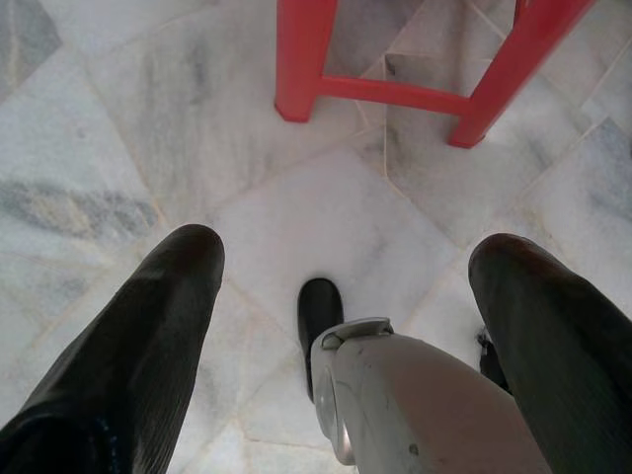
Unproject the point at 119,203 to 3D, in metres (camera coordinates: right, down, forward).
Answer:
(-0.313, -0.048, 0.642)

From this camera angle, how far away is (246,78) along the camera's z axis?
66.0 centimetres

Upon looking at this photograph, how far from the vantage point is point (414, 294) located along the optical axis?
0.640m

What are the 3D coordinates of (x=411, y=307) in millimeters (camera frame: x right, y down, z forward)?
(151, 117, 638)

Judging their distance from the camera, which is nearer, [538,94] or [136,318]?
[136,318]

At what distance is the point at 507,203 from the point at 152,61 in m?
0.628

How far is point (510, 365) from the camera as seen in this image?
88mm

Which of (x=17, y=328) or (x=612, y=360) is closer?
(x=612, y=360)

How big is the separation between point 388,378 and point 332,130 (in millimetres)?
516

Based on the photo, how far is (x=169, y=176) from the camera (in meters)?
0.646

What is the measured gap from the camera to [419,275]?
64.3 centimetres

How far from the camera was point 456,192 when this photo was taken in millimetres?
655

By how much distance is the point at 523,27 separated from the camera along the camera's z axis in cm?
38.2

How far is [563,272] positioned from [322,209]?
570 mm

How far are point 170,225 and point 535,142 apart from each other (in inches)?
24.20

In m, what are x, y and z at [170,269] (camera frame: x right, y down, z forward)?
(-0.029, 0.007, 0.079)

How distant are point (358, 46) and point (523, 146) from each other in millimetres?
321

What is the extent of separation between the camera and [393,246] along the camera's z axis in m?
0.645

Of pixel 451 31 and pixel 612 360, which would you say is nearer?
pixel 612 360

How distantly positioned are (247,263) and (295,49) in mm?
322

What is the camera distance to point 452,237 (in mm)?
649
